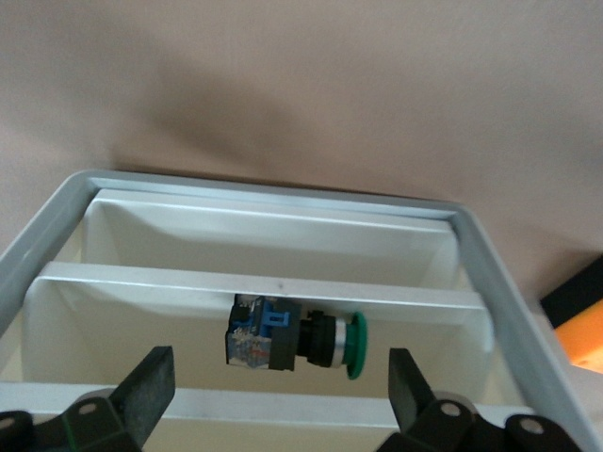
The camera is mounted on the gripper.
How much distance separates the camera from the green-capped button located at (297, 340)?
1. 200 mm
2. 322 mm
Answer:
1. 200 mm
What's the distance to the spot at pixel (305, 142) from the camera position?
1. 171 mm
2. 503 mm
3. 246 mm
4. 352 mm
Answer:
3. 246 mm
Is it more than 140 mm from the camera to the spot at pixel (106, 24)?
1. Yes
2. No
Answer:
1. Yes
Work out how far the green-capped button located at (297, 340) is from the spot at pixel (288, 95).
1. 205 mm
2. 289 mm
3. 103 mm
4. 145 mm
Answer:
4. 145 mm
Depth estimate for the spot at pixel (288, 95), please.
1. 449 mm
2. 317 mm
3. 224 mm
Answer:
3. 224 mm
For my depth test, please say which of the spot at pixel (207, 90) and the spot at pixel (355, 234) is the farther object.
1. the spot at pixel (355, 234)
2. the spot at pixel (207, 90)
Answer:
1. the spot at pixel (355, 234)
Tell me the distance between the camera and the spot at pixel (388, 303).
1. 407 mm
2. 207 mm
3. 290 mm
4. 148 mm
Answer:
2. 207 mm
